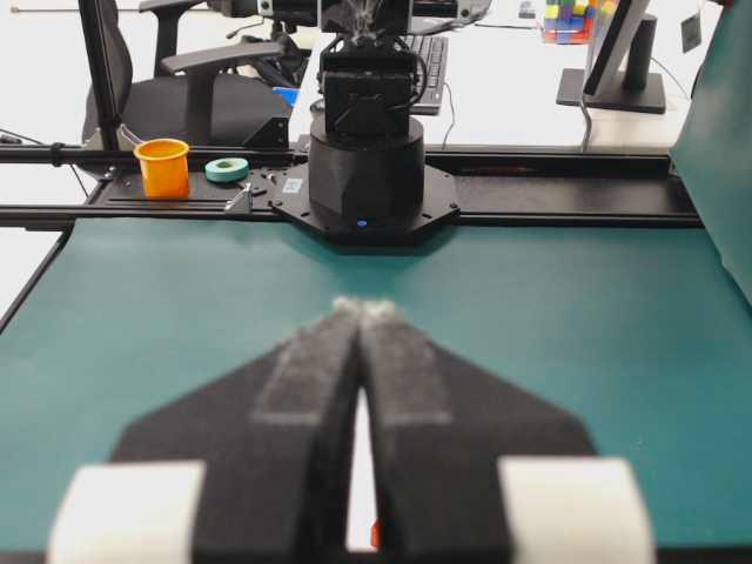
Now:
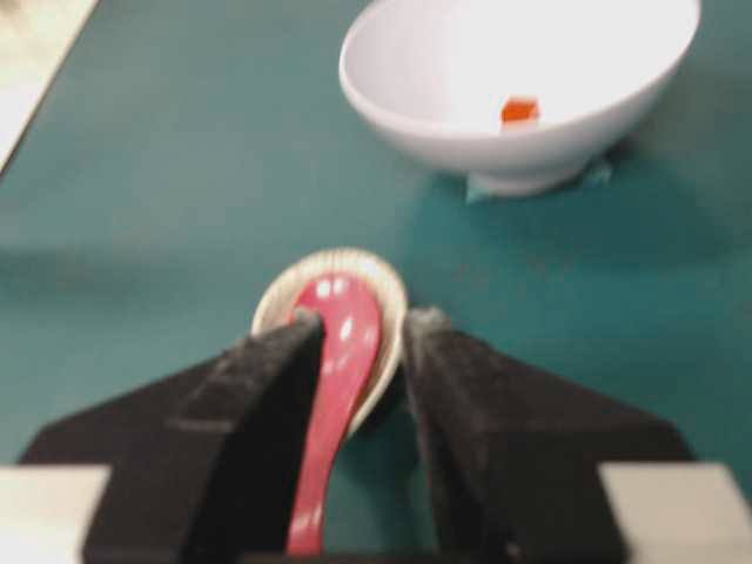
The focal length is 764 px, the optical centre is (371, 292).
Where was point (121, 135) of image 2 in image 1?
[16, 445]
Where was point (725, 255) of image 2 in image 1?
out of view
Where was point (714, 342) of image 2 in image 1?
out of view
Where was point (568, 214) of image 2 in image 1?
out of view
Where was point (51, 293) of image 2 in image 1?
out of view
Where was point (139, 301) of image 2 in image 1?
out of view
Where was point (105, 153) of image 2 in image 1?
out of view
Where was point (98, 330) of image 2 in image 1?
out of view
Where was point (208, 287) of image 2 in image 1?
out of view
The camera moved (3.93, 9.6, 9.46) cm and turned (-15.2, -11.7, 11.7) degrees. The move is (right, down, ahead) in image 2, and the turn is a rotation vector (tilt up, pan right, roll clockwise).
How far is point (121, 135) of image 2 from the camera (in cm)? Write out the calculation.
In image 1: (16, 445)
Lens distortion: small
With the camera's turn undone = (16, 445) rotated by (15.2, 11.7, -11.7) degrees = (212, 285)
Parallax in y = 285 - 135 = 150 px
Pixels from centre = 285 - 292 = -7 px
Depth = (focal length × move down - pixels from centre × move ahead) / parallax = (764 × 9.6 - (-7) × 9.46) / 150 = (7334.4 - (-66.22)) / 150 = 7400.62 / 150 = 49.3 cm
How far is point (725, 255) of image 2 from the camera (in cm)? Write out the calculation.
In image 1: out of view, so can't triangulate
Depth by eye ≈ 30.1 cm
